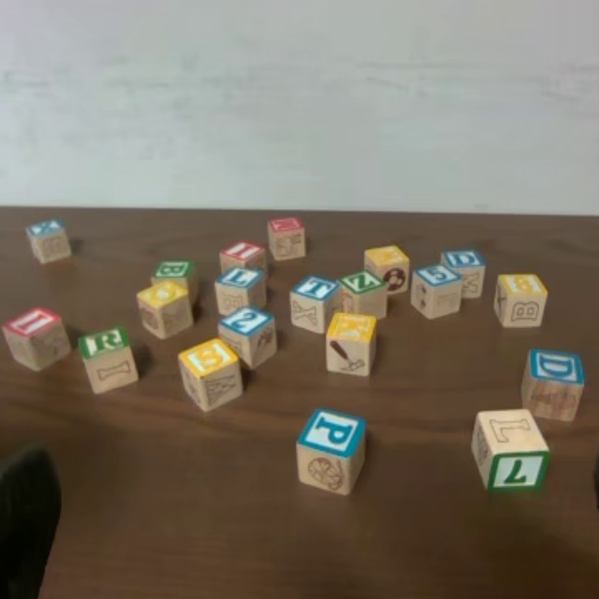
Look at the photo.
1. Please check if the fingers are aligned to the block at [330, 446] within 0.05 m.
no
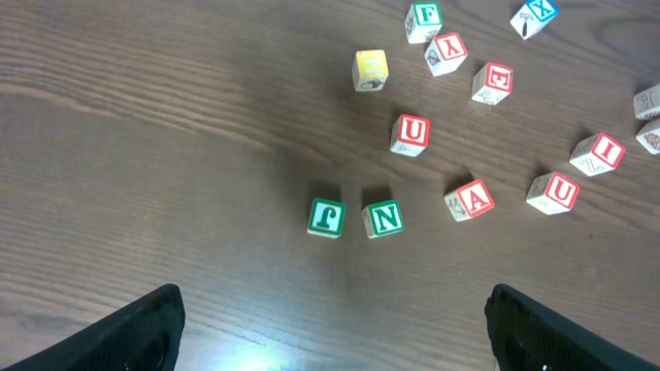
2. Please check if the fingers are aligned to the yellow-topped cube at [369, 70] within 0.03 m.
no
